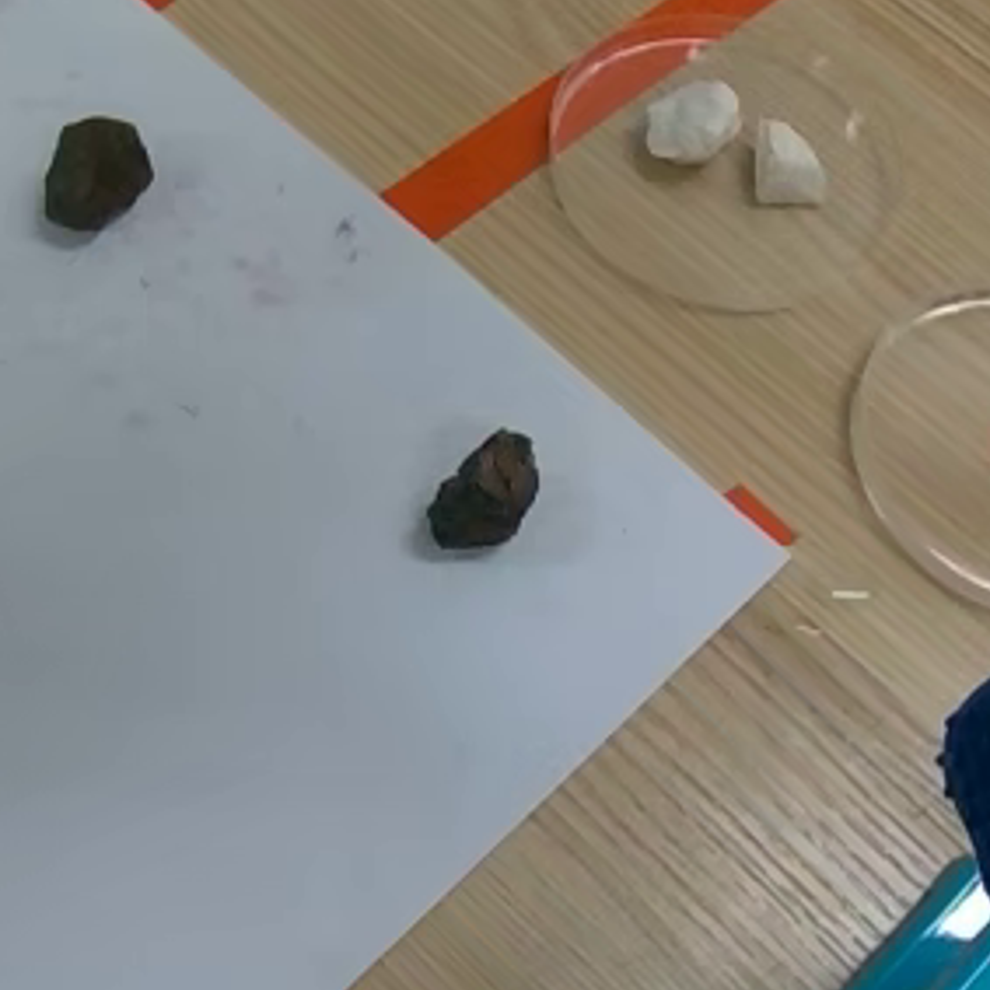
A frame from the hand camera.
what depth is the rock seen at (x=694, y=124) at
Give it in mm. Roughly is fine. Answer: 358 millimetres
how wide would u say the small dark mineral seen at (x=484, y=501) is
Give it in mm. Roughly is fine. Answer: 19 millimetres
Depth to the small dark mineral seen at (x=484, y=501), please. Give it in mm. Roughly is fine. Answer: 305 millimetres
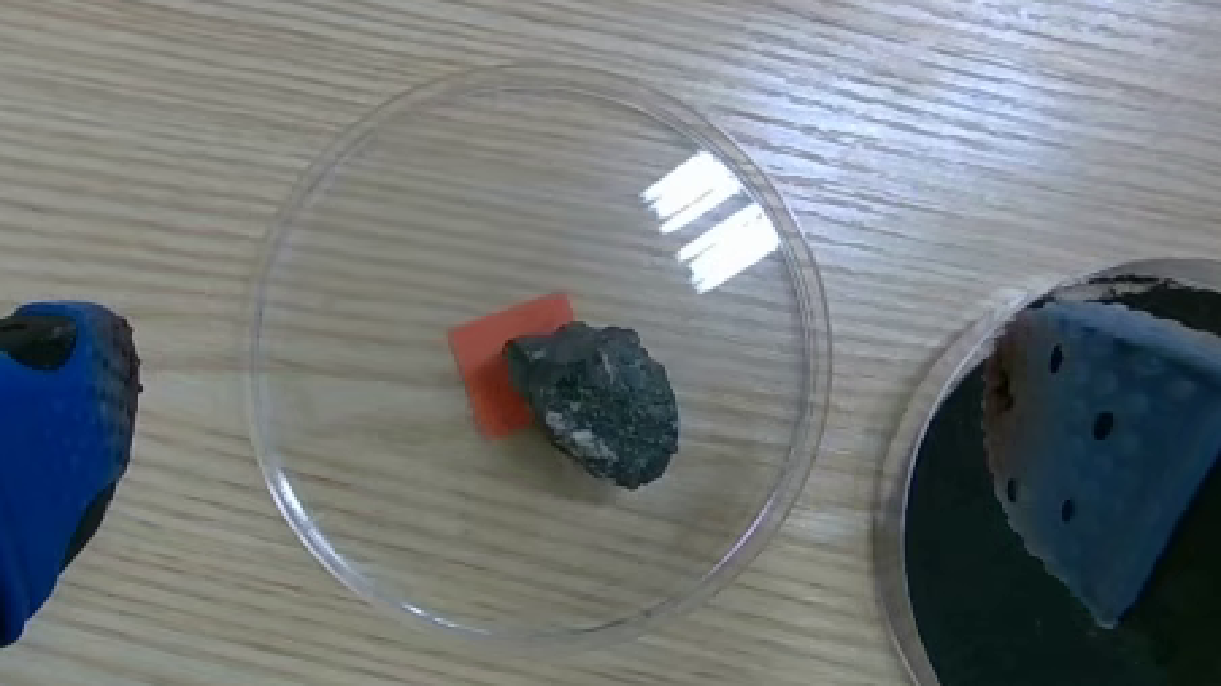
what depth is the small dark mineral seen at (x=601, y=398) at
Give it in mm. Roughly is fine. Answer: 160 millimetres
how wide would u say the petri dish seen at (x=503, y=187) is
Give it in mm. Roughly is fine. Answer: 98 millimetres
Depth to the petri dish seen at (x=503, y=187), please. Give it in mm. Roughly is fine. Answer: 184 millimetres
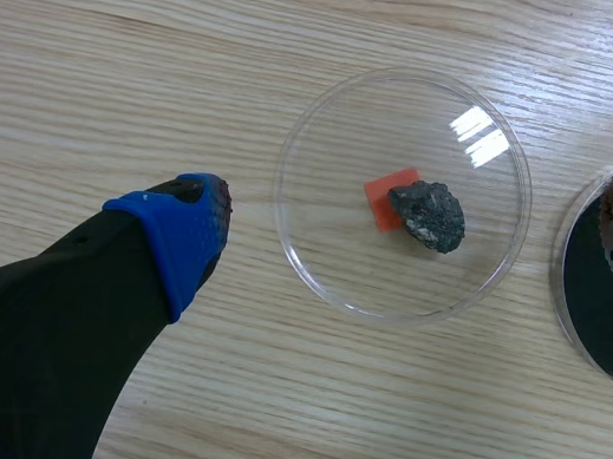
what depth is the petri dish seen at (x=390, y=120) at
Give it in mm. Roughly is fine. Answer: 183 millimetres
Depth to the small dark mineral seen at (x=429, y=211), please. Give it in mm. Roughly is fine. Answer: 163 millimetres
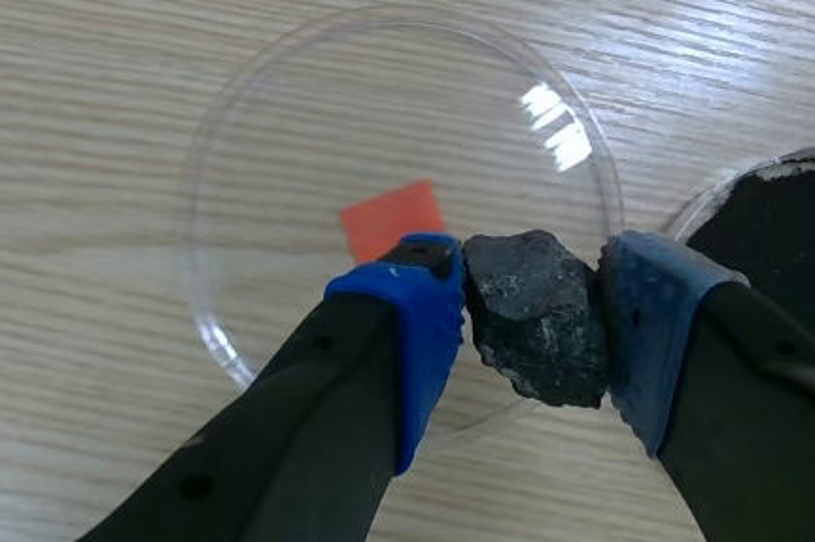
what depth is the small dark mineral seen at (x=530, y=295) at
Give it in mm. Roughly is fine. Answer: 139 millimetres
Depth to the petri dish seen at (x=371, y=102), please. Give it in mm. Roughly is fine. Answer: 168 millimetres
